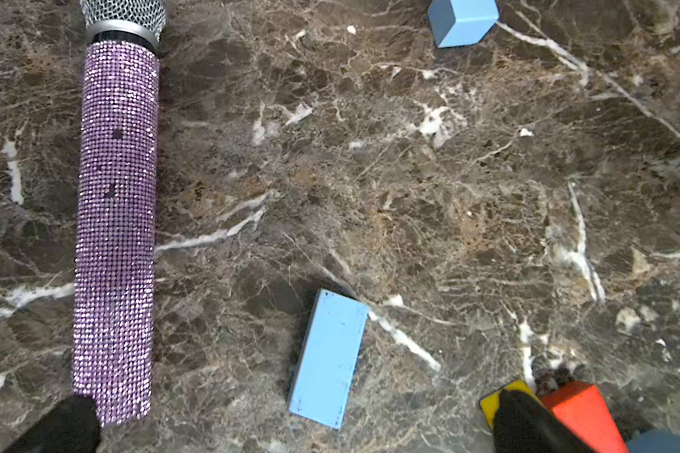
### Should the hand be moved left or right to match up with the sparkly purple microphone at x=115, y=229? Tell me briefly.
Confirmed: left.

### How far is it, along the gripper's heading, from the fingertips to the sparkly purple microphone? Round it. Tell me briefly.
Close to 11 centimeters.

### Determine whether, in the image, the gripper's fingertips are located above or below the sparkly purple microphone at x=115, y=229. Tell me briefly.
In the image, the gripper's fingertips are below the sparkly purple microphone at x=115, y=229.

